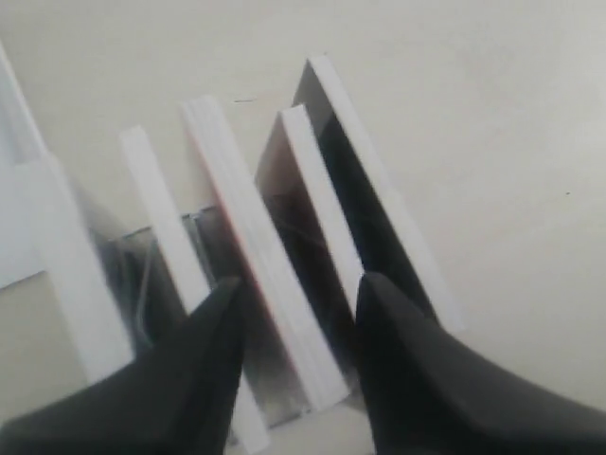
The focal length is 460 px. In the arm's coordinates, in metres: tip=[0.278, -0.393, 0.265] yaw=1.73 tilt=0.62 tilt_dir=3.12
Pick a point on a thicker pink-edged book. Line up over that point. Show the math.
Thicker pink-edged book: pixel (266, 266)
Going straight down, the gripper lands at: (282, 329)
Offset right in the picture ≈ -0.006 m
Offset up in the picture ≈ 0.024 m
Picture right, in the arm's axes = (cos(yaw), sin(yaw)) = (cos(1.73), sin(1.73)) = (-0.159, 0.987)
Picture up, in the arm's axes = (-sin(yaw), cos(yaw)) = (-0.987, -0.159)
Move = offset right · picture right + offset up · picture up = -0.006 · (-0.159, 0.987) + 0.024 · (-0.987, -0.159) = (-0.023, -0.010) m
New position = tip + move = (0.278, -0.393) + (-0.023, -0.010) = (0.255, -0.403) m
Length of the move = √((-0.023)² + (-0.010)²) = 0.025 m
Lined up before the move (within 0.02 m)? 0.025 ≥ 0.02, so no
